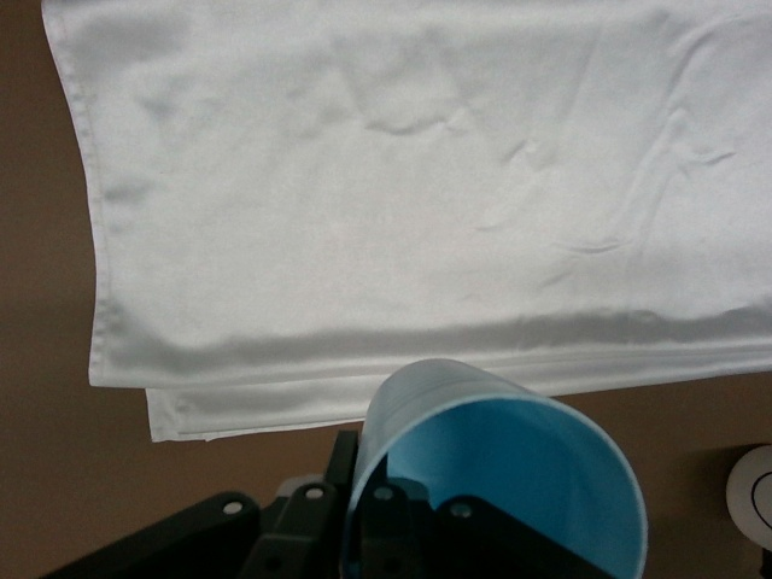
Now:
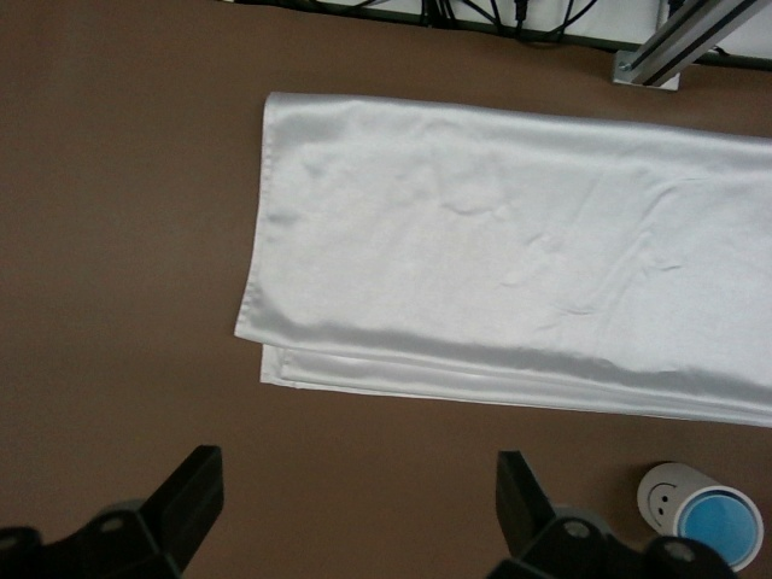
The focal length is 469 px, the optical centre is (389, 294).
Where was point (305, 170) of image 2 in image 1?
[144, 110]
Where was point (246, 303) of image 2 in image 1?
[99, 333]
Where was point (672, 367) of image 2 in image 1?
[741, 302]
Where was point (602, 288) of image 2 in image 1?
[626, 208]
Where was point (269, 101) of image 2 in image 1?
[46, 2]
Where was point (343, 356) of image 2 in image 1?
[264, 382]
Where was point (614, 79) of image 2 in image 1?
out of view
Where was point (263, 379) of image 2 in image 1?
[156, 437]
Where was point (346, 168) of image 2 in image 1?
[208, 94]
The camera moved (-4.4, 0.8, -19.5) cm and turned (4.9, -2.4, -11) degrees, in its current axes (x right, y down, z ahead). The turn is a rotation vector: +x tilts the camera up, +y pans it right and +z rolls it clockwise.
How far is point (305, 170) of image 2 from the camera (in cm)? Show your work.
Same point in image 1: (144, 110)
Lens distortion: small
Corrected for the turn = (144, 110) rotated by (-4.9, 2.4, 11) degrees = (209, 119)
Parallax in x = 209 − 305 = -96 px
Pixels from centre = 209 − 389 = -180 px
Depth = (focal length × move right − pixels from centre × move ahead) ÷ parallax = (469 × (-4.4) − (-180) × (-19.5)) ÷ (-96) = (-2063.6 − 3510) ÷ (-96) = -5573.6 ÷ (-96) = 58.1 cm
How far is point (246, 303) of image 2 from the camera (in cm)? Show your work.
Same point in image 1: (99, 333)
Lens distortion: small
Corrected for the turn = (99, 333) rotated by (-4.9, 2.4, 11) degrees = (118, 319)
Parallax in x = 118 − 246 = -128 px
Pixels from centre = 118 − 389 = -271 px
Depth = (focal length × move right − pixels from centre × move ahead) ÷ parallax = (469 × (-4.4) − (-271) × (-19.5)) ÷ (-128) = (-2063.6 − 5284.5) ÷ (-128) = -7348.1 ÷ (-128) = 57.4 cm
